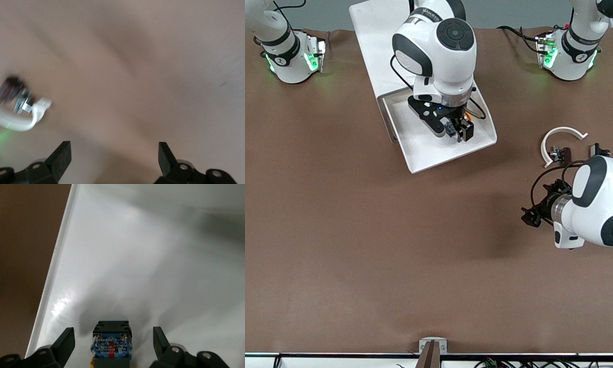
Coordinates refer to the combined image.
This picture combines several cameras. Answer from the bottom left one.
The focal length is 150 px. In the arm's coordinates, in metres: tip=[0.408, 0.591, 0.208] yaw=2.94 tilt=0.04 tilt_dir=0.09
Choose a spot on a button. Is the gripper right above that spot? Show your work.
Button: pixel (111, 345)
Going straight down, the gripper lands at: (113, 330)
Error right in the image ≈ 0.000 m
Error up in the image ≈ -0.002 m
Image right, in the arm's axes = (cos(yaw), sin(yaw)) = (cos(2.94), sin(2.94)) = (-0.980, 0.200)
Image up, in the arm's axes = (-sin(yaw), cos(yaw)) = (-0.200, -0.980)
Move = error right · image right + error up · image up = 0.000 · (-0.980, 0.200) + (-0.002) · (-0.200, -0.980) = (0.000, 0.002) m
New position = tip + move = (0.408, 0.591) + (0.000, 0.002) = (0.408, 0.593) m
Distance to move = √(0.000² + 0.002²) = 0.002 m
Lined up (within 0.02 m)? 0.002 < 0.02, so yes
